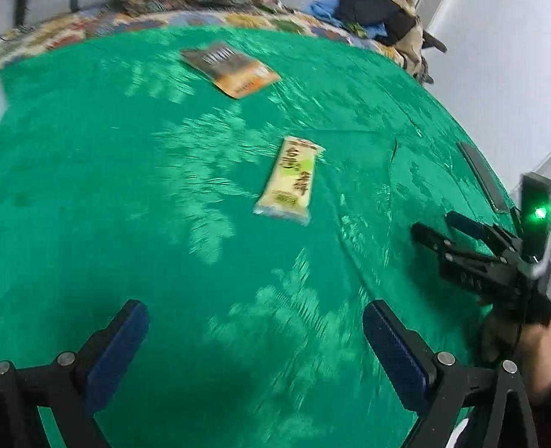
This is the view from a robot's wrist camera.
Please tell me the depth of the pale yellow snack bar near <288, 181> as seen from the camera. A rough figure will do. Answer in a sentence. Answer: The z-distance from the camera to the pale yellow snack bar near <288, 181> is 23 centimeters.
Roughly how far is the green cloth near <121, 198> from the spot at pixel <166, 295> in the actual scene? A rough figure will do. Answer in a sentence. Answer: The distance from the green cloth near <121, 198> to the spot at pixel <166, 295> is 9 centimeters.
The spot at pixel <166, 295> is further than the spot at pixel <412, 393> by how much? A rough figure will do. Answer in a sentence. Answer: The camera's distance to the spot at pixel <166, 295> is greater than its distance to the spot at pixel <412, 393> by 10 centimeters.
Find the distance between the green cloth near <121, 198> and the camera. A rough figure will do. Answer in a sentence. Answer: Measured from the camera, the green cloth near <121, 198> is 19 centimeters away.
When you look at this photo, can you tell me which of the two, the spot at pixel <432, 210> or the spot at pixel <296, 213>, is positioned farther away from the camera that took it? Answer in a sentence. Answer: Out of the spot at pixel <432, 210> and the spot at pixel <296, 213>, the one further from the camera is the spot at pixel <432, 210>.
